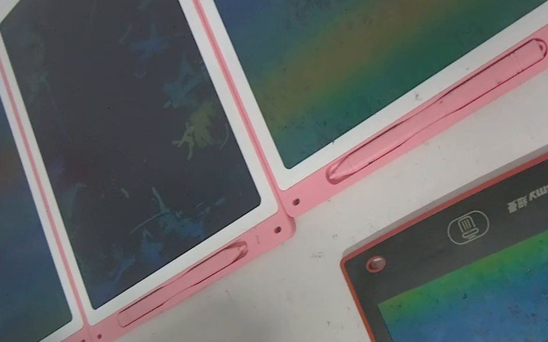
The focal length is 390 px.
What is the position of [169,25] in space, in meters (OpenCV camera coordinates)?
(-0.062, -0.084, 0.254)

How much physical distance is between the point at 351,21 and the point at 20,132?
0.274 m

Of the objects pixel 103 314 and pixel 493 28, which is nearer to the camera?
pixel 493 28

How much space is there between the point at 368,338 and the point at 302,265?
4.9 cm

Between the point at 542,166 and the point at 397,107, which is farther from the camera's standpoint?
the point at 397,107

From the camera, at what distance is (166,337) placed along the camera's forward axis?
274mm

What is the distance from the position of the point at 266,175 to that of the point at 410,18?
0.360 ft

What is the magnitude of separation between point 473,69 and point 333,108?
0.232ft

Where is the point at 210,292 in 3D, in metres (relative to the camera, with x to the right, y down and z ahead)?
(-0.036, 0.069, 0.253)

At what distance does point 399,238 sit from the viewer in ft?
0.614

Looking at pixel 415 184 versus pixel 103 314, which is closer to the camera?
pixel 415 184

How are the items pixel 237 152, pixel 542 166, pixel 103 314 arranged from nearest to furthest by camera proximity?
pixel 542 166
pixel 237 152
pixel 103 314

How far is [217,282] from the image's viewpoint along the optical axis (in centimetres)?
25.0

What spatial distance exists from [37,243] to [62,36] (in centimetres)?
14.5

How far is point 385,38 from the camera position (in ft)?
0.610

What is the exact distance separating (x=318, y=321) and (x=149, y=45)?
0.620ft

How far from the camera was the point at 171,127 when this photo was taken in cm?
25.8

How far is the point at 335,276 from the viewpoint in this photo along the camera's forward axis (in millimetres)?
209

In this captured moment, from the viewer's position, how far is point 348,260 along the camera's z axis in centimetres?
20.2

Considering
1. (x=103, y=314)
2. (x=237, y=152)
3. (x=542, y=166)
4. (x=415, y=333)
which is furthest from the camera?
(x=103, y=314)

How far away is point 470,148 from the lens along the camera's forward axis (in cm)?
17.0

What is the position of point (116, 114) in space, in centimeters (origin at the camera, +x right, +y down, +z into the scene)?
(-10.1, -3.6, 28.2)

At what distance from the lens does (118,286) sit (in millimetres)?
292
